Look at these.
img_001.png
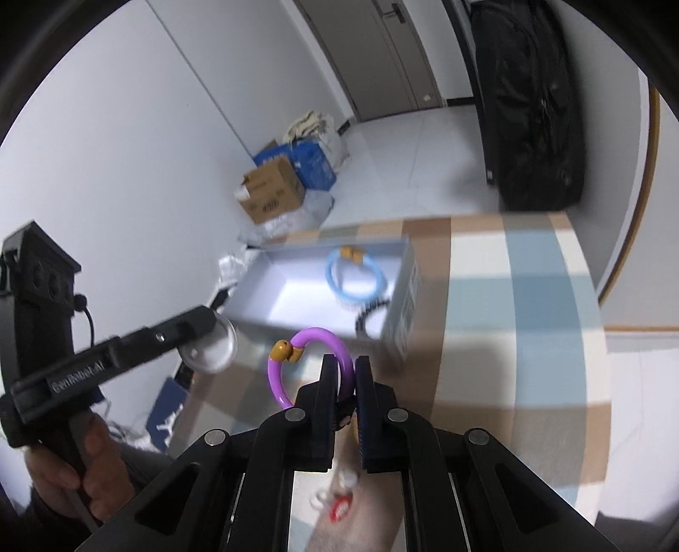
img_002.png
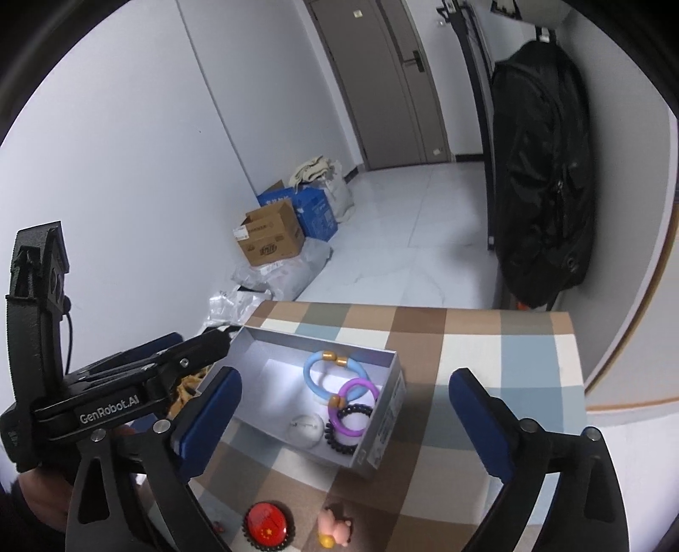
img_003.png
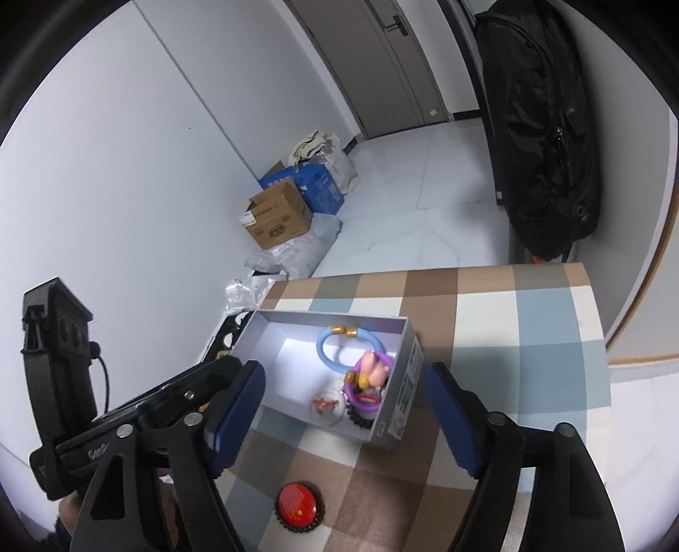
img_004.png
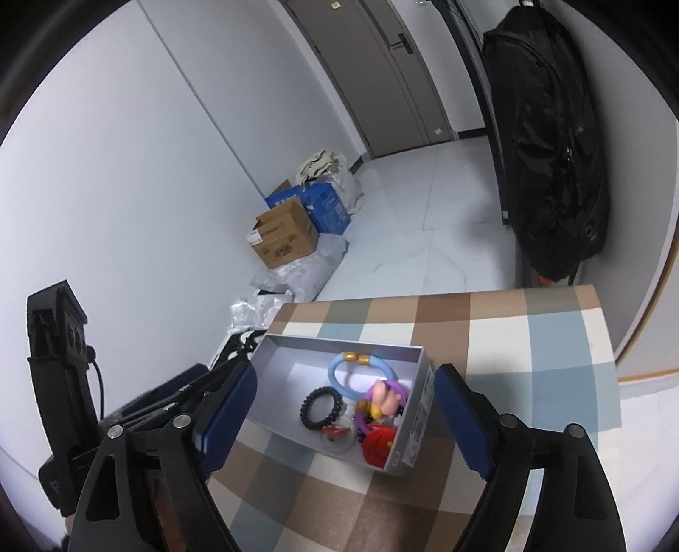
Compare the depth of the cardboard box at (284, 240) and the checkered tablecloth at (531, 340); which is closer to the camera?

The nearer one is the checkered tablecloth.

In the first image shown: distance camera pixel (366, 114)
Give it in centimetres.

205.0cm or so.

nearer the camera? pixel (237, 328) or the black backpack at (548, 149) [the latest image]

Going with the black backpack at (548, 149).

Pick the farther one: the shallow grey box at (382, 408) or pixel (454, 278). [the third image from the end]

Pixel (454, 278) lies farther out.

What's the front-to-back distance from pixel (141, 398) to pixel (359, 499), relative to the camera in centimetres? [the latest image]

Around 2.5cm deeper.

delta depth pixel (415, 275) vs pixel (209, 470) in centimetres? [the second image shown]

Looks like 81.2cm.

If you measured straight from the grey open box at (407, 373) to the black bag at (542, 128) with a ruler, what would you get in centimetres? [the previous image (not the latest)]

33.8cm

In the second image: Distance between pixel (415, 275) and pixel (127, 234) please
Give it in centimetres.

Looks like 114.4cm.

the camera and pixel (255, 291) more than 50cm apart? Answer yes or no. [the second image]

yes

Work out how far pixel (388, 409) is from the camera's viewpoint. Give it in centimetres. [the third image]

The depth is 16.6cm.

